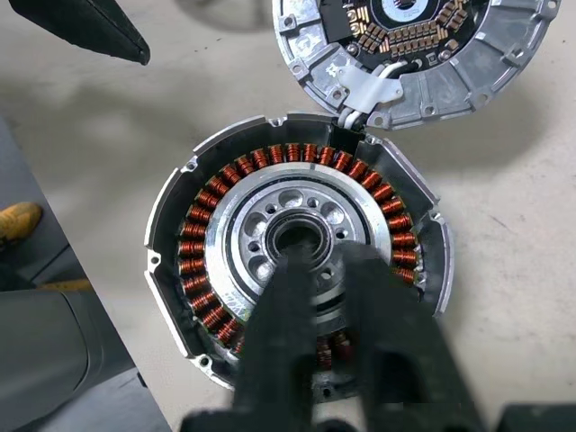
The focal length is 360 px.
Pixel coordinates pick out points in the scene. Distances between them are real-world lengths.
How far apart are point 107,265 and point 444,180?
138mm

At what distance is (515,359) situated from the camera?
0.388 feet

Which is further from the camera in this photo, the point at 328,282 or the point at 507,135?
the point at 507,135

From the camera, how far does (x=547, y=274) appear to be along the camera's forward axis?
128 mm

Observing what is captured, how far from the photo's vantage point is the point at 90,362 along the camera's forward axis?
0.887ft

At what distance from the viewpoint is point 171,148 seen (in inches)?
6.02

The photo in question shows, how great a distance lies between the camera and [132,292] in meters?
0.131

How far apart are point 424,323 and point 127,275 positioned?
10.9 cm

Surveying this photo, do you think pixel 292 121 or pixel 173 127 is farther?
pixel 173 127

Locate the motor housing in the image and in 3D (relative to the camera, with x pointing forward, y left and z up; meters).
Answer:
(261,223), at (0.115, 0.008, -0.002)

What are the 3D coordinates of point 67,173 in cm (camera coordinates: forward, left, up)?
(15.1, 9.4, 1.9)

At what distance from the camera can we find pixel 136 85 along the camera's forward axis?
0.547ft

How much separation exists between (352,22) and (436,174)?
0.068 m

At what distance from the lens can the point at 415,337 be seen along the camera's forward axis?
0.209ft

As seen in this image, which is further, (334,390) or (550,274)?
(550,274)

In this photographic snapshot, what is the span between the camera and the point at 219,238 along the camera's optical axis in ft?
0.370

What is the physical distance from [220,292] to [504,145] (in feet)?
0.430

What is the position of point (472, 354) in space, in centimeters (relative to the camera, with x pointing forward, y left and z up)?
(12.0, -6.4, -4.7)
